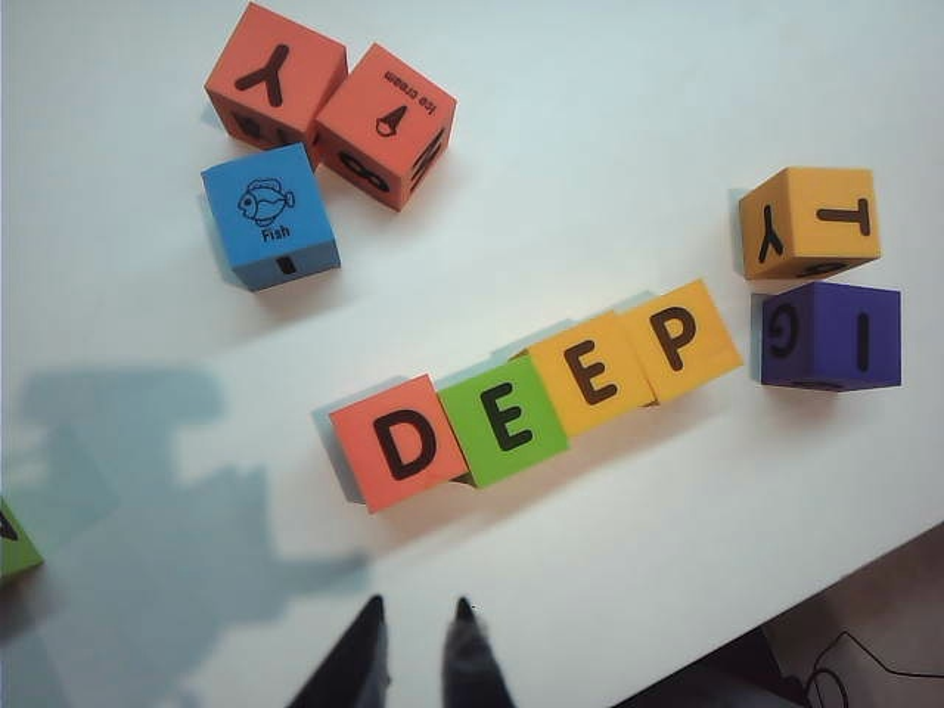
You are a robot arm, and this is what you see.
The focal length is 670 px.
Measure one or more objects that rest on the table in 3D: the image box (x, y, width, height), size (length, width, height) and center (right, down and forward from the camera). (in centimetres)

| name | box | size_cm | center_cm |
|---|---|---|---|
| blue letter block | [202, 143, 139, 148] | [5.4, 4.9, 5.1] | [-9.9, -6.5, 34.4] |
| red letter block | [317, 44, 139, 167] | [5.6, 5.5, 5.1] | [-4.4, -11.3, 35.7] |
| blue letter block | [761, 282, 140, 109] | [5.5, 5.2, 5.0] | [19.7, -0.6, 37.4] |
| yellow letter block | [740, 167, 141, 112] | [5.4, 5.4, 5.0] | [18.9, -7.0, 38.2] |

